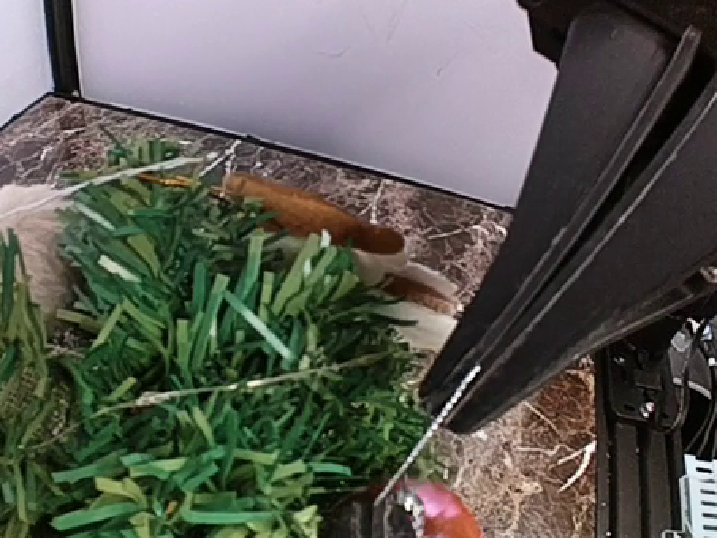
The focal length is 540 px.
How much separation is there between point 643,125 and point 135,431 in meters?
0.103

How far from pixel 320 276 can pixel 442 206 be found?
0.458m

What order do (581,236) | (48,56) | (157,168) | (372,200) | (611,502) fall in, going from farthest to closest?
1. (48,56)
2. (372,200)
3. (611,502)
4. (157,168)
5. (581,236)

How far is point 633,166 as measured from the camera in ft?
0.261

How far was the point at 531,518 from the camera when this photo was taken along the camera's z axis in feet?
1.110

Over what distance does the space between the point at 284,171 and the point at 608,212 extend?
51.7cm

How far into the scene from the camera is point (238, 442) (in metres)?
0.093

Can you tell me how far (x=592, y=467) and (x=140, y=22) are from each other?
696 millimetres

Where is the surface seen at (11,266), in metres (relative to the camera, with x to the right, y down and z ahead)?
(-0.071, 0.000, 0.096)

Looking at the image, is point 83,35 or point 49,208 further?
point 83,35

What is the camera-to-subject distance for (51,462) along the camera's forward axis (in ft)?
0.285

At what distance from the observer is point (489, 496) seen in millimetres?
349

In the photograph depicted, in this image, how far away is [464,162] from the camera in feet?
2.091

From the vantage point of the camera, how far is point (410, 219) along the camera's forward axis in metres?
0.548

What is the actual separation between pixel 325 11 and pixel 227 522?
1.878 feet

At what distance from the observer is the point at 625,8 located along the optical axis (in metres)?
0.077

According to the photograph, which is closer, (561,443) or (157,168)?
(157,168)

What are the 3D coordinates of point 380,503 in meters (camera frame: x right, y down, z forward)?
(0.004, 0.042, 0.091)

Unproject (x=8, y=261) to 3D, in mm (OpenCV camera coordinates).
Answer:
(-71, -1, 95)

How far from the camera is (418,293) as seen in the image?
195mm

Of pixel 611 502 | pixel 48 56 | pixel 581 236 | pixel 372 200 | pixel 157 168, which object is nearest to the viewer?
pixel 581 236

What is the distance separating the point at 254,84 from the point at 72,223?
1.816ft

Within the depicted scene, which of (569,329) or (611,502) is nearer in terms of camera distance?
(569,329)
